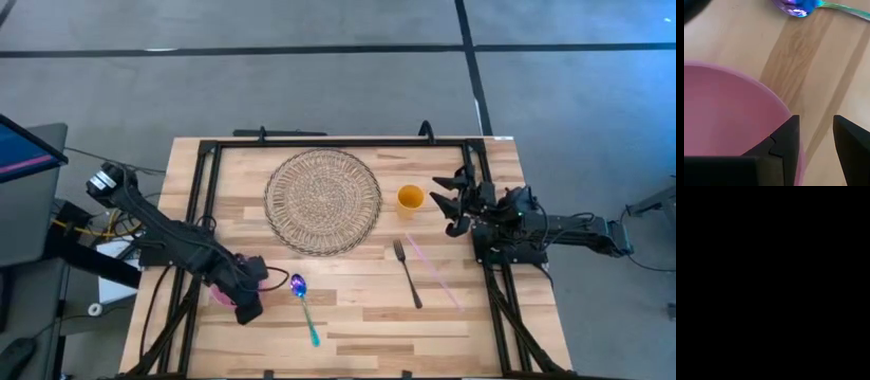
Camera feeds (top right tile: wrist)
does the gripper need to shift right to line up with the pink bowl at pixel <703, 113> no
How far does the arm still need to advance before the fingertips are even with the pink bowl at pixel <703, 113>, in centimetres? 5
